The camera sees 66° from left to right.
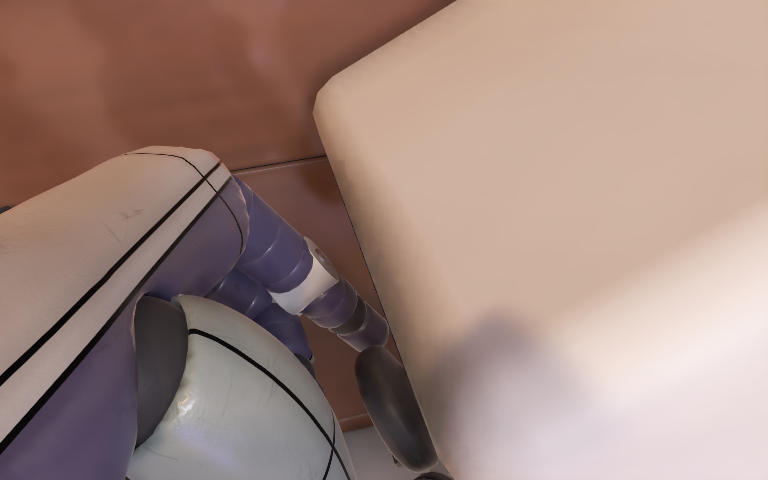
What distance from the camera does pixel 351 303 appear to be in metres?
0.171

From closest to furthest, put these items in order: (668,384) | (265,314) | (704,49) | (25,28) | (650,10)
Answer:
(668,384)
(704,49)
(650,10)
(265,314)
(25,28)

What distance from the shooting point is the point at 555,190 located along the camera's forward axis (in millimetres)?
94

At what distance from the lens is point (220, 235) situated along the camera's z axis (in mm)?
108

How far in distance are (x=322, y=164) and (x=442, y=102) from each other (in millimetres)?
94

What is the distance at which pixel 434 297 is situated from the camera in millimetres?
91

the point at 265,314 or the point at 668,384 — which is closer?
the point at 668,384

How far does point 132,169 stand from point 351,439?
0.220 meters

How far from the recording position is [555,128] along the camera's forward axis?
0.108 meters

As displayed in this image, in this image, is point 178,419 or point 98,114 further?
point 98,114

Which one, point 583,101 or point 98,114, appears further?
point 98,114

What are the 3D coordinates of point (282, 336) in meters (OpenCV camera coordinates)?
(-0.026, 0.025, 0.154)

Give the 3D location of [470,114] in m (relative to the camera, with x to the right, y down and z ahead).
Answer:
(0.019, -0.027, 0.128)

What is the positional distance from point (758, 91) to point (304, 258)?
4.08 inches

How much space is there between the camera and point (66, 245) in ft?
0.244

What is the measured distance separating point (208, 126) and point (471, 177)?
0.131 metres

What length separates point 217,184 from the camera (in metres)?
0.117

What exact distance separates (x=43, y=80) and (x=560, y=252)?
0.595 feet

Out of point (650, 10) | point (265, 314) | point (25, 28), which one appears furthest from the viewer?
point (25, 28)

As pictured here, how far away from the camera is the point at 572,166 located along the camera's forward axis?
97 millimetres

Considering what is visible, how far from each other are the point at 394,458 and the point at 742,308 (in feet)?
0.363

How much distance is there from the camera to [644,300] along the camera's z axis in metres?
0.072

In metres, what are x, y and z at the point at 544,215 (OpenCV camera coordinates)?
(0.025, -0.004, 0.091)
